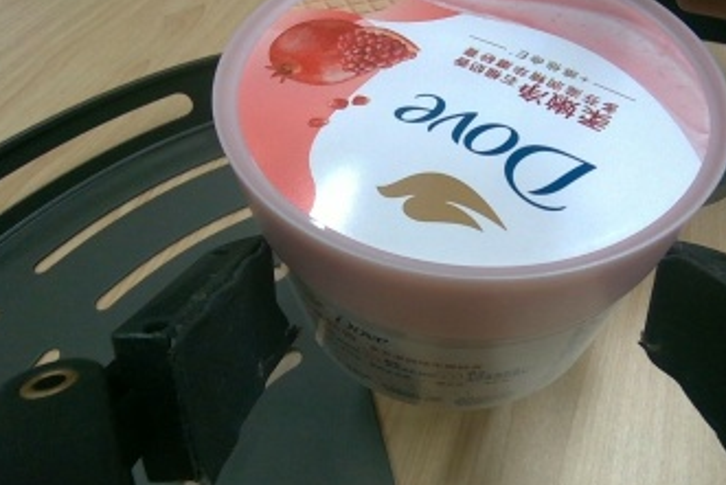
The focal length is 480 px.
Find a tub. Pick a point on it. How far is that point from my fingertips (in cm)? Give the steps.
Where the fingertips would meet: at (459, 280), depth ≈ 11.4 cm
Tub: at (470, 205), depth ≈ 6.4 cm
Forward = object depth - fingertip depth = 6.4 - 11.4 = -5.0 cm
Right of the fingertips ≈ -0.3 cm
Down from the fingertips ≈ -1.3 cm
Straight-line distance = sqrt(forward^2 + right^2 + down^2) = sqrt((-5.0)^2 + (-0.3)^2 + (-1.3)^2) = 5.2 cm
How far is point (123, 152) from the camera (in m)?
0.24
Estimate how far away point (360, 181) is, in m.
0.07
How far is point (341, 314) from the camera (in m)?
0.08
